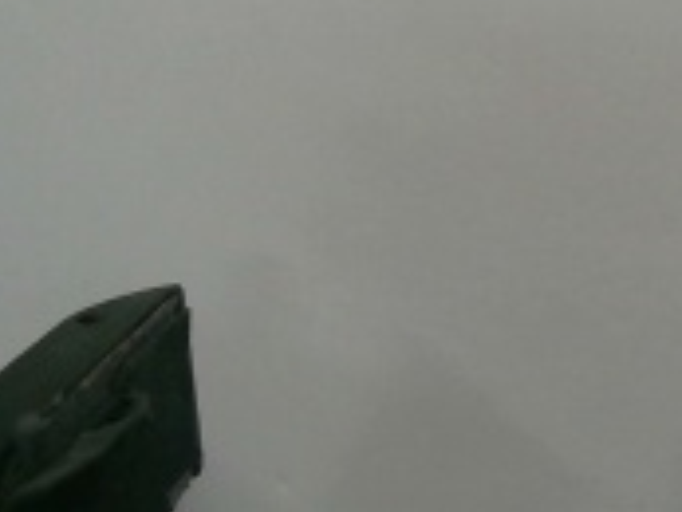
Please report the distance between the lens and pixel (210,340). [centimetres] Digits only. -> 14
If I'm looking through this camera, how far away is pixel (542,128) (centimetres)? Digits only. -> 15
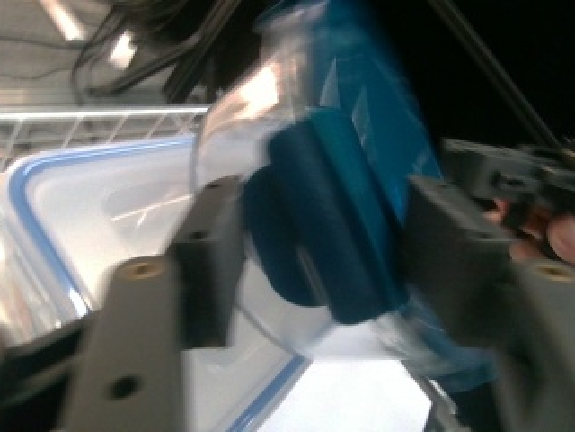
Please report the distance between the lens and pixel (478,314). [centimetres] Digits only. -> 8
If I'm looking through this camera, how far away is pixel (367,225) (centimetres)? Digits only. -> 10
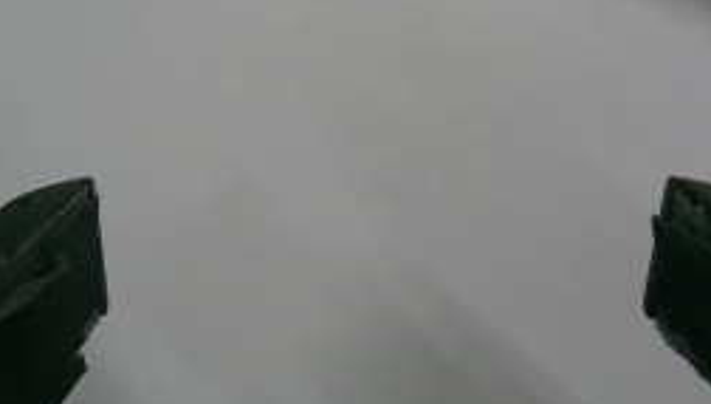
Please report the distance between the lens and pixel (576,77). [centimetres] Digits only. -> 18
If I'm looking through this camera, how far away is pixel (238,337) (centimetres)? Digits only. -> 15
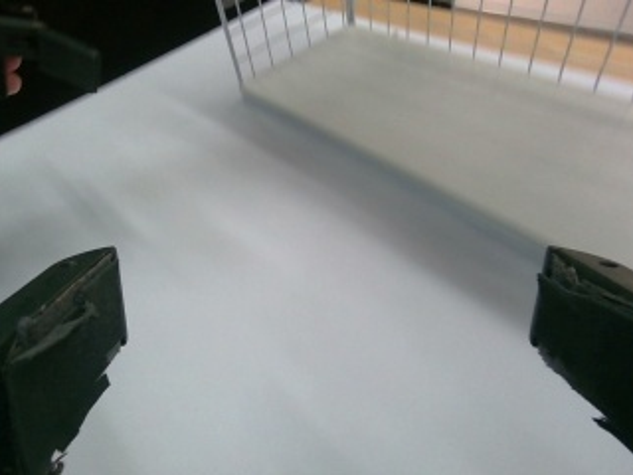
Please report the distance between the lens and pixel (111,394). [centimetres] Digits only. -> 23
If I'm looking through this camera, how far away is pixel (323,291) (centimetres)? Digits only. -> 26
